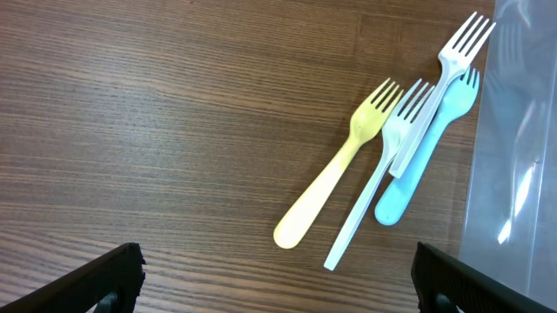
(1) From which side should air be blown at the light blue fork near (x=459, y=98) to move it toward the photo's middle, right or left?
Solution: right
(2) Sharing only one half of the picture, left or right, which half would mostly show the white fork near (x=457, y=55)?
Solution: right
